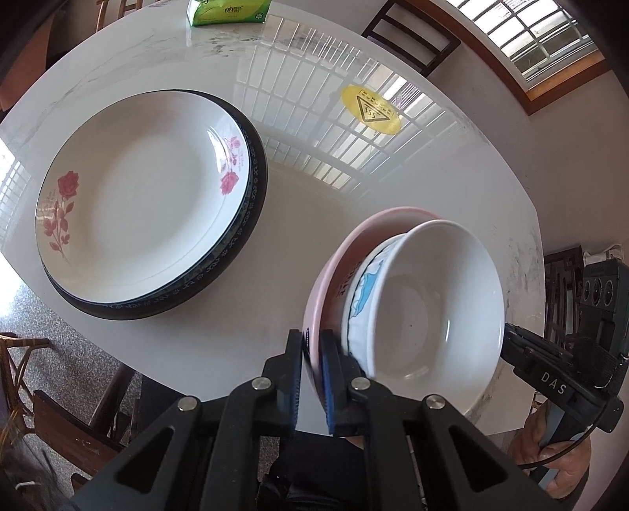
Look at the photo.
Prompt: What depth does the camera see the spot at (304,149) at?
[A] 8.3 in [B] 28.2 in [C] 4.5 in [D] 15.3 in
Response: A

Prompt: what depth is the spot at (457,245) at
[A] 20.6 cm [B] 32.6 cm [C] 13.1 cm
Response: C

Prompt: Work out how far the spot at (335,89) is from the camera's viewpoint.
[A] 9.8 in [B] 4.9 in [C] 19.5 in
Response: A

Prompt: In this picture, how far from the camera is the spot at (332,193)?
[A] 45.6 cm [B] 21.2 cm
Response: B

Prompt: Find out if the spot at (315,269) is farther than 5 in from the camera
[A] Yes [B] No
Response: A

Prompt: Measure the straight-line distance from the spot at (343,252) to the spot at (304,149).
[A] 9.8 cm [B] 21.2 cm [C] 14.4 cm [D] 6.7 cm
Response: C

